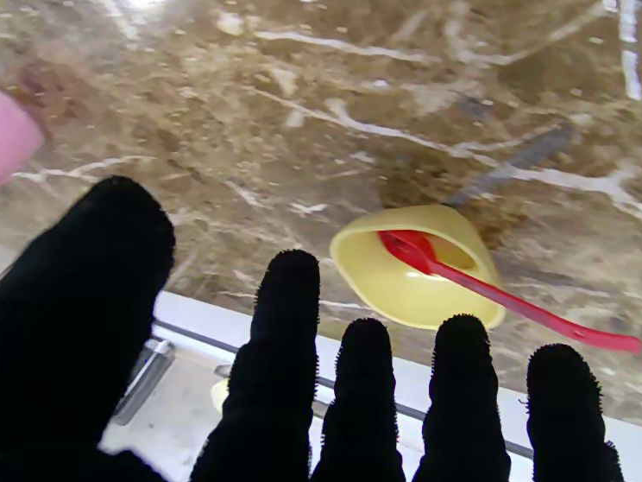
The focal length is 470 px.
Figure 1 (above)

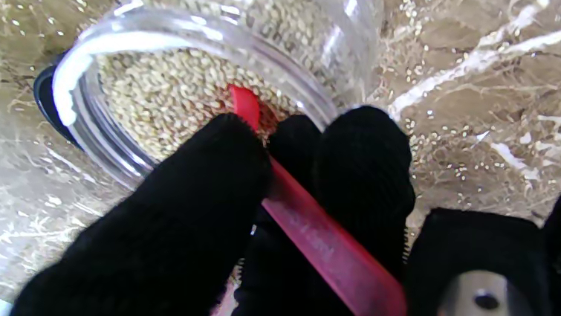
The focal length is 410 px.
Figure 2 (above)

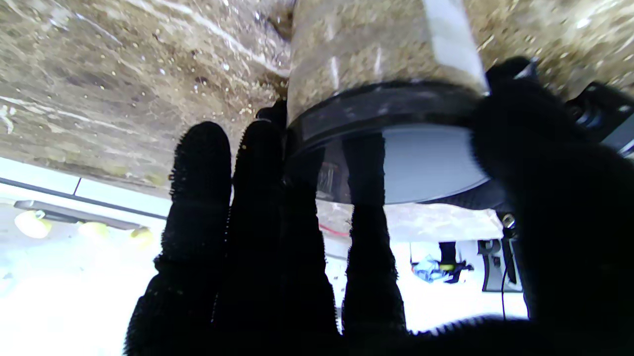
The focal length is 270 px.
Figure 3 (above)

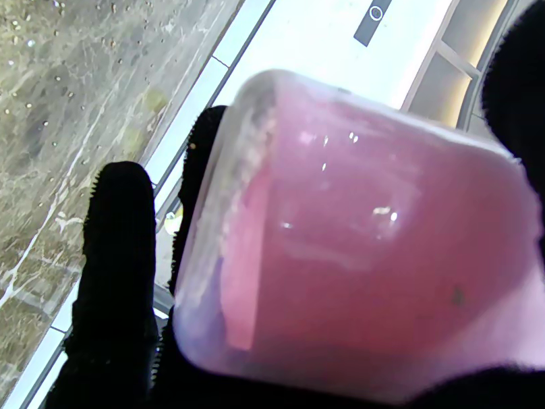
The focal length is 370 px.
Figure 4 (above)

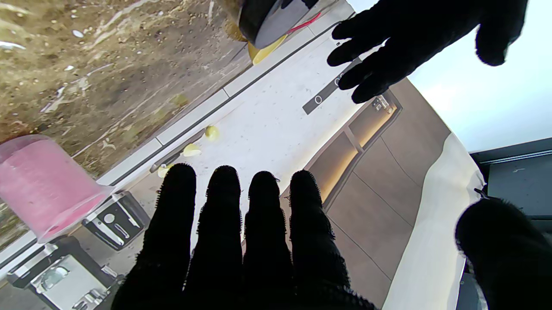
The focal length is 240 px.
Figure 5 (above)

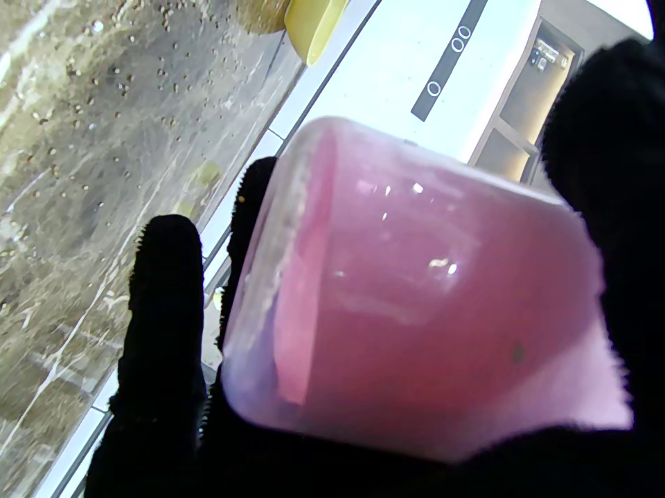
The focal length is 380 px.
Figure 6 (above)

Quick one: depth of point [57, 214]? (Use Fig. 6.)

I'd say 7.6 inches.

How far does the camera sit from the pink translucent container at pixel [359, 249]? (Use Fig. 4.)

It's about 2.9 inches away.

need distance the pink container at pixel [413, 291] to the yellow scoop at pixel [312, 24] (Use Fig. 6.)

Straight line: 14.1 inches.

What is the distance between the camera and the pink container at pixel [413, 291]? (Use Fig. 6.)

Roughly 2.7 inches from the viewpoint.

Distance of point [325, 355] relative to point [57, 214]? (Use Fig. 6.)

7.4 inches or so.

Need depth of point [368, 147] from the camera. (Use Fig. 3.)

3.6 inches from the camera.

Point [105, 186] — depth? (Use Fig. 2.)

That's 13.1 inches.

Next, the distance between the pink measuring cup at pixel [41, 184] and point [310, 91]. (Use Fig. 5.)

Estimated: 30.3 inches.

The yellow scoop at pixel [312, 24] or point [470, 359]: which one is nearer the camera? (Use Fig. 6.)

Point [470, 359], by the look of it.

